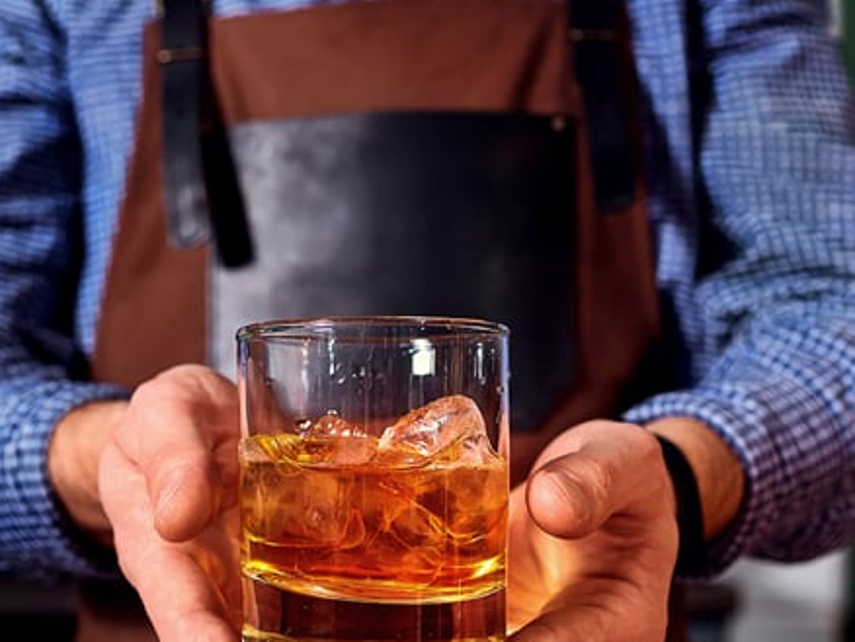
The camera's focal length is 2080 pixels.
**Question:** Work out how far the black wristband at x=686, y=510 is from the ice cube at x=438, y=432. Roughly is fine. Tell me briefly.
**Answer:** Just about 16 centimeters.

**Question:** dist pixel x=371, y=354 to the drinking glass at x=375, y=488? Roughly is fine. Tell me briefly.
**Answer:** That's roughly 4 centimeters.

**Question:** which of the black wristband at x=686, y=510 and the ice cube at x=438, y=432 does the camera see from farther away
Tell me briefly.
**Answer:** The black wristband is further.

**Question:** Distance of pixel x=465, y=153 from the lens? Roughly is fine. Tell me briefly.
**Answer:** 86 centimeters.

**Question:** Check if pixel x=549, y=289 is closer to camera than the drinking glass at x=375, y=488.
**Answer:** Nope

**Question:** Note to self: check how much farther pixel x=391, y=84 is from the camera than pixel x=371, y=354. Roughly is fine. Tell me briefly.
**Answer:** Depth difference is 28 centimeters.

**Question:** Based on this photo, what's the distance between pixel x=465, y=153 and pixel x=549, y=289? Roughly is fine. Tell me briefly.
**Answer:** ~7 centimeters

